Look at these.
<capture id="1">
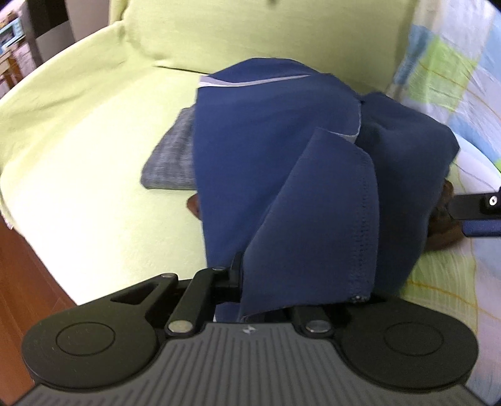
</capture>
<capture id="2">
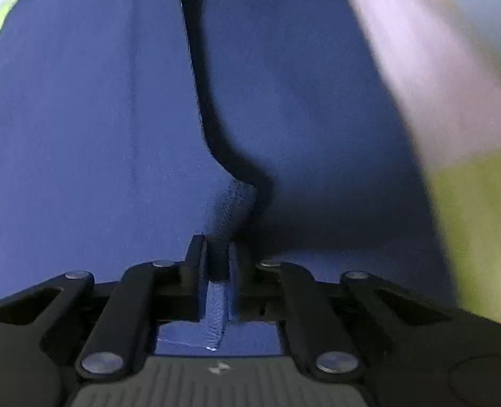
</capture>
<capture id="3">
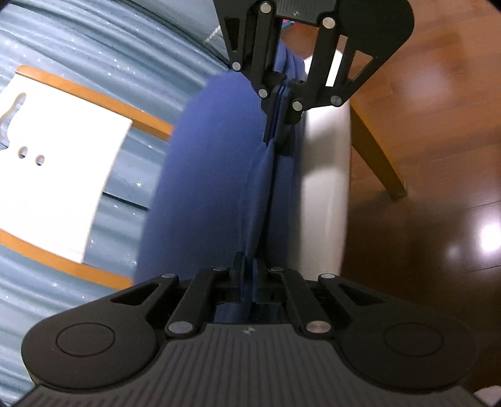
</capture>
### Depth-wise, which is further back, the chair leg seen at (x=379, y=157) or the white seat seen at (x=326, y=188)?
chair leg

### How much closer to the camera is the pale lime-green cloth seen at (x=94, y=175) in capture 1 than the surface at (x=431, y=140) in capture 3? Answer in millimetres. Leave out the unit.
168

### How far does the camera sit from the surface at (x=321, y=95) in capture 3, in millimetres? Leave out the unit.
116

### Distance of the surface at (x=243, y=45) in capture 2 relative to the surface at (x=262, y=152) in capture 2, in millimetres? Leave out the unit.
62

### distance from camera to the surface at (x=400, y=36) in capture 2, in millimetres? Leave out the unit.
154

